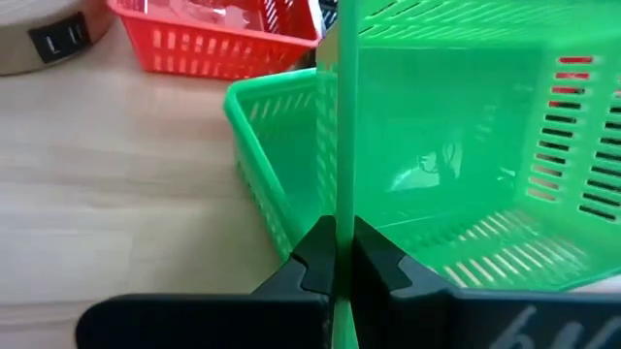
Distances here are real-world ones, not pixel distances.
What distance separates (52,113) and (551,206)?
343 millimetres

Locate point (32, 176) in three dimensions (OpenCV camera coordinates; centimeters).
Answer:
(-14.9, 0.0, 16.5)

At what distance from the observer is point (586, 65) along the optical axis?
0.682 ft

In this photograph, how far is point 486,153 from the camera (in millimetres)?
226

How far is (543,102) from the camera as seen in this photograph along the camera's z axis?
8.93 inches

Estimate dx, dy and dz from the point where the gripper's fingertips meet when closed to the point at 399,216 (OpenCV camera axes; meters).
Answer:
(0.048, 0.008, 0.103)

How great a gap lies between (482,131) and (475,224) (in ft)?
0.227

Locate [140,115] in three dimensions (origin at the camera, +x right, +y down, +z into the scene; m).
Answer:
(-0.109, -0.039, 0.198)

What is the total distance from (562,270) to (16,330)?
0.297 m

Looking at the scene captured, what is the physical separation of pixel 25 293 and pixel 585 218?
342mm

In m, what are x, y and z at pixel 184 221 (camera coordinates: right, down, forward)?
(-0.075, 0.026, 0.184)

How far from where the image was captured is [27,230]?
0.155m

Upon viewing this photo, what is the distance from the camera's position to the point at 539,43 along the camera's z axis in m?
0.210

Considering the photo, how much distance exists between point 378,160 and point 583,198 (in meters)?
0.160

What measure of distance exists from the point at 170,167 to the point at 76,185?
49mm

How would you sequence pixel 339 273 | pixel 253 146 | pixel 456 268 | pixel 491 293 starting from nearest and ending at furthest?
pixel 491 293 < pixel 339 273 < pixel 253 146 < pixel 456 268

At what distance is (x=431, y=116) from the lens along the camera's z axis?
0.199 m

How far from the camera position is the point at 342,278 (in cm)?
8.7

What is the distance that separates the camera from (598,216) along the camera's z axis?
22.0cm

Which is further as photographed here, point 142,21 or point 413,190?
point 413,190

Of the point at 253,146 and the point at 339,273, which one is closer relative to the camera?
the point at 339,273

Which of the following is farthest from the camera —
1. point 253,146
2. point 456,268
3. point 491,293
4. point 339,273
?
point 456,268

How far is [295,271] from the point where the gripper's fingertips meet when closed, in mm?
46

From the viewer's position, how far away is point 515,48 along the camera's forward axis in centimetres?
20.8

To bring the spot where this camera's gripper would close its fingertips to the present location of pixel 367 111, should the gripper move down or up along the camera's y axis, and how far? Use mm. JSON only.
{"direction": "up", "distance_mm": 57}

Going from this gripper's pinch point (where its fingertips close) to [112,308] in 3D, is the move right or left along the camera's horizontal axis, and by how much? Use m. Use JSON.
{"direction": "left", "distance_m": 0.031}
